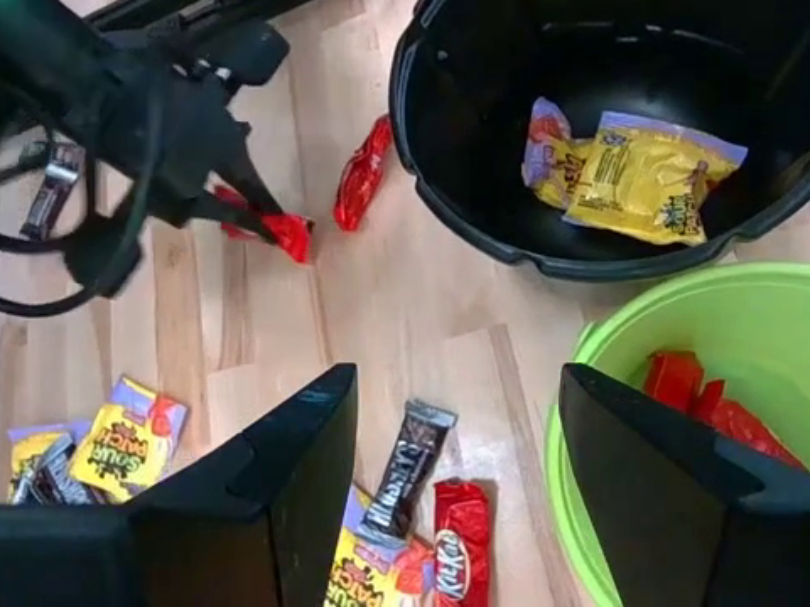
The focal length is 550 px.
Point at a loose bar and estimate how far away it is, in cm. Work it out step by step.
Position in the image: (360, 174)
Opposite edges: (346, 163), (382, 181)
Size in pixels = sqrt((382 - 346)^2 + (181 - 163)^2) = 40 px
Physical size ≈ 2.7 cm
Distance from the camera = focal length * physical size / size in pixels = 550 * 2.7 / 40 = 37.1 cm
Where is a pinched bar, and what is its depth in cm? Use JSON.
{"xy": [292, 238], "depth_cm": 37.5}
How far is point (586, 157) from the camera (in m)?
0.321
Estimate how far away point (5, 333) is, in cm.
47.1
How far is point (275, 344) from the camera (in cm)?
38.3
